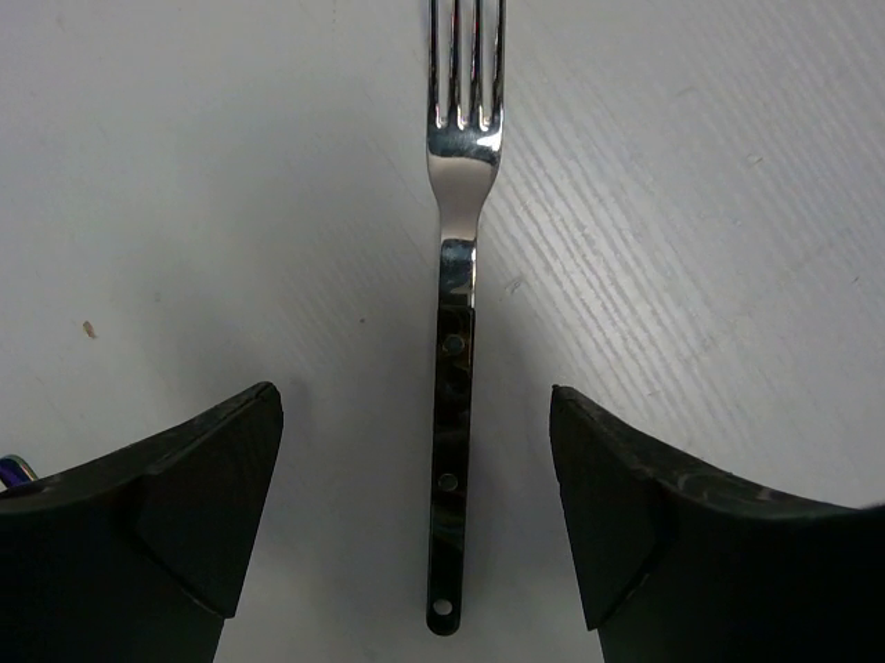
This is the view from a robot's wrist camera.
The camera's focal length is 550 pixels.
the silver fork located at 457,346 forward distance from tips along the gripper's axis = 2.9 centimetres
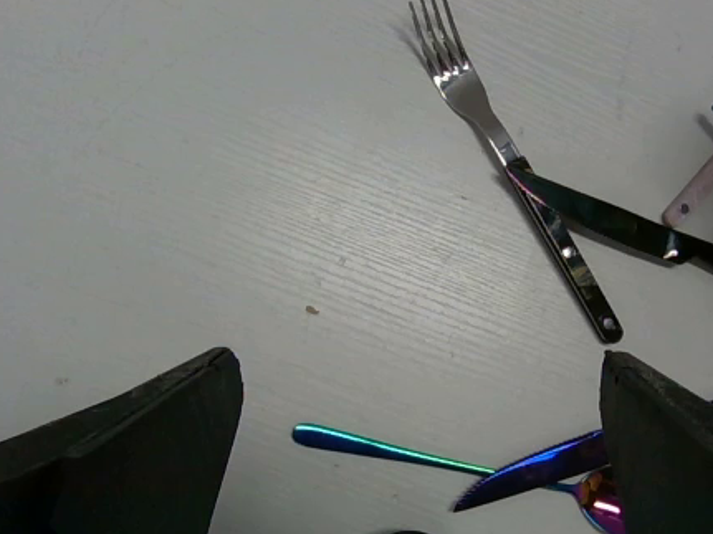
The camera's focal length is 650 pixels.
the iridescent knife located at 586,460 forward distance from tips along the gripper's axis = 7.2 centimetres
